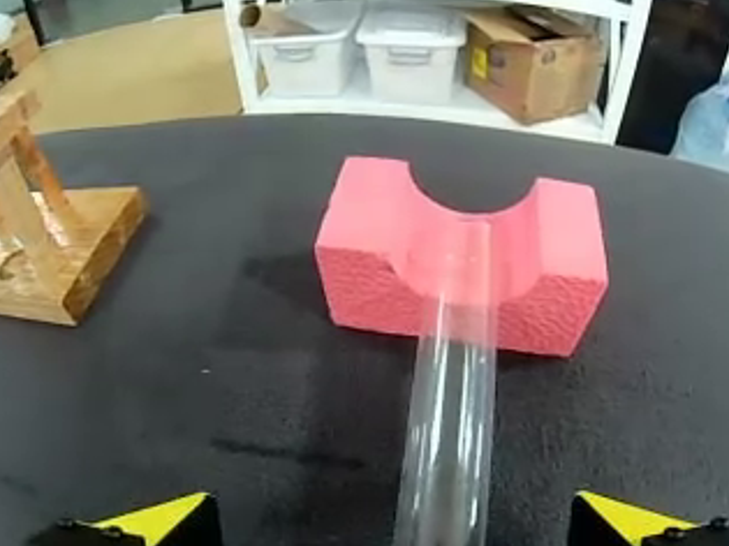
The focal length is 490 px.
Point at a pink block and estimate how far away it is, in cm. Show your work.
Pixel: (378, 246)
Opposite edges: (319, 235), (608, 275)
Size in pixels = √((608 - 319)² + (275 - 235)²) = 292 px
Actual size ≈ 8.1 cm
Depth = focal length · actual size / size in pixels = 490 · 8.1 / 292 = 13.6 cm
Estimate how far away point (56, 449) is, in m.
0.129
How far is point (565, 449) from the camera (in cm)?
13.6
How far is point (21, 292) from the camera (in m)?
0.151
